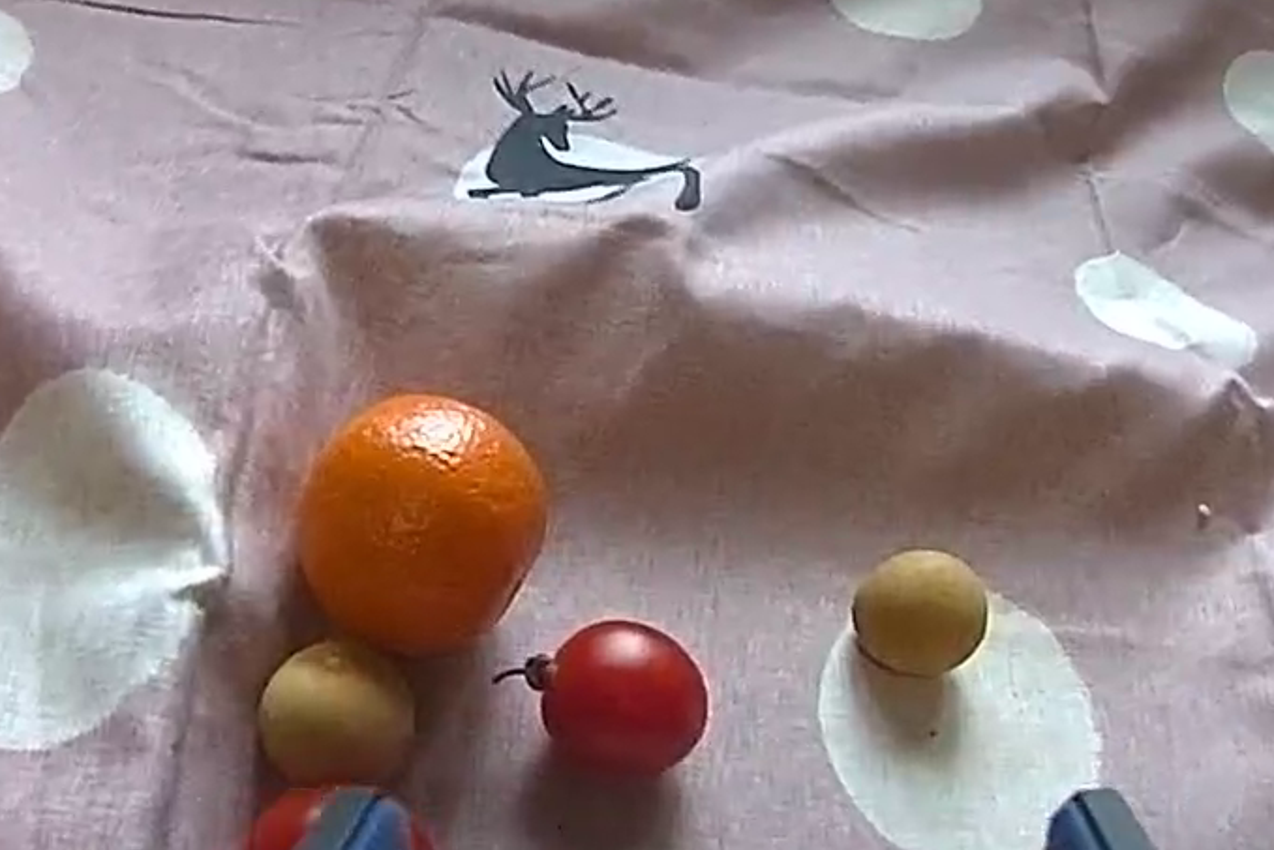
Starting at the red tomato at 621,691 and applying the offset to the small tan fruit at 924,614 twice, on which side of the small tan fruit at 924,614 do you land, right or left?
=> Right.
With the origin at the small tan fruit at 924,614 and x increasing to the left in the image, is the red tomato at 621,691's x coordinate negative or positive?
=> Positive.
